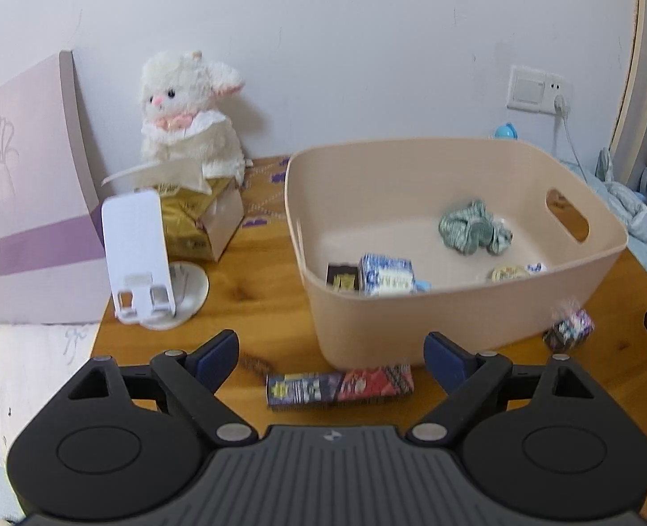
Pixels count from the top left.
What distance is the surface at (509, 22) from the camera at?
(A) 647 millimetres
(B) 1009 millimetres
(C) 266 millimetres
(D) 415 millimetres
D
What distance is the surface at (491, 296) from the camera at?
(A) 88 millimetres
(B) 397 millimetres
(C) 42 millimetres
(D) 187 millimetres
D
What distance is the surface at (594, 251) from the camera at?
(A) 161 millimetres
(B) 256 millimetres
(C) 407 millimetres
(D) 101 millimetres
B
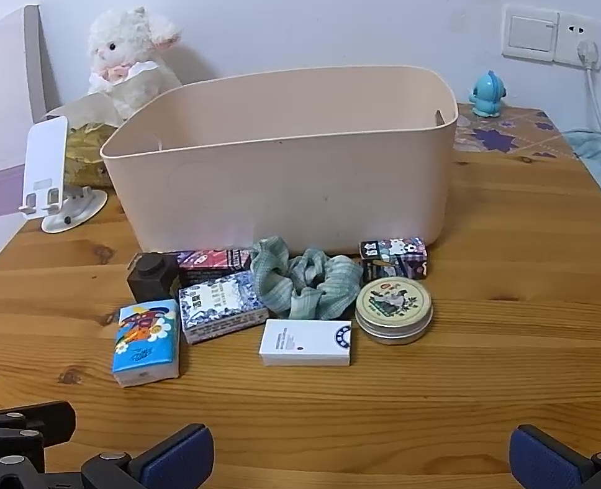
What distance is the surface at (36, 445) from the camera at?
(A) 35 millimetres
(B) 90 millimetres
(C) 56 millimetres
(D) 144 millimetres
D
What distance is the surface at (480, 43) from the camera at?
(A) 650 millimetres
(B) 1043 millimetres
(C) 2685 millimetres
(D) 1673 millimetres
A
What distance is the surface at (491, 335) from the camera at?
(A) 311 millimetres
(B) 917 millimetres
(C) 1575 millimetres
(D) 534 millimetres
A
